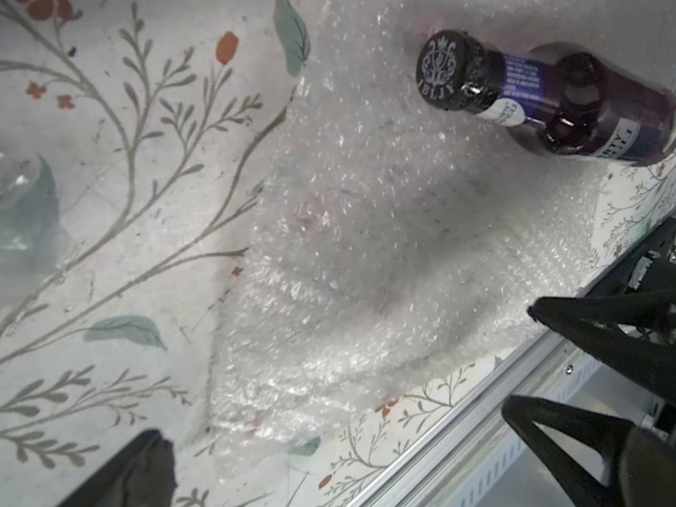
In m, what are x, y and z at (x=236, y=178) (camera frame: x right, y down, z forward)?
(-0.034, -0.025, 0.164)

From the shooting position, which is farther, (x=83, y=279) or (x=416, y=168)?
(x=416, y=168)

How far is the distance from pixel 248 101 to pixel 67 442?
118 mm

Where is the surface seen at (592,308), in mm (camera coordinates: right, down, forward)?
(122, 24, 213)

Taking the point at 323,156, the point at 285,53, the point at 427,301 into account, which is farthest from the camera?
the point at 427,301

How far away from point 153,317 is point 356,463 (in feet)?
0.519

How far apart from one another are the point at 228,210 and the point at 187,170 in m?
0.020

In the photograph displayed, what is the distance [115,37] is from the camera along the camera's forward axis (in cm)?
12.8

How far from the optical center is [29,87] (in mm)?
122

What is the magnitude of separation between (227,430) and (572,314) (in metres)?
0.160

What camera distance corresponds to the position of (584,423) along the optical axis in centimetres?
25.3

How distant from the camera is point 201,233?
0.165 m

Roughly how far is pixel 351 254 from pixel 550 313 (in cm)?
9.7

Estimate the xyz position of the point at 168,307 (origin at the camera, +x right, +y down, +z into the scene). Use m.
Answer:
(-0.056, 0.016, 0.170)

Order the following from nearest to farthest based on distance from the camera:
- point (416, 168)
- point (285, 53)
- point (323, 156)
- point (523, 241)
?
1. point (285, 53)
2. point (323, 156)
3. point (416, 168)
4. point (523, 241)

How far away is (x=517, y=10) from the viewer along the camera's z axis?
0.217m

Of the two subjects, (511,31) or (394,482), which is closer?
(511,31)

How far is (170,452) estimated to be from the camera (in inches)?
4.26

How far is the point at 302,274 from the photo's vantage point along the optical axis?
7.85 inches

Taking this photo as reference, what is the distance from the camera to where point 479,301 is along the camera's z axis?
0.296 metres

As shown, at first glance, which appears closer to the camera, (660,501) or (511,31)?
(660,501)

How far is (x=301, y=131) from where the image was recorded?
172mm

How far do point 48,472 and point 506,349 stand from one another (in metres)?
0.280
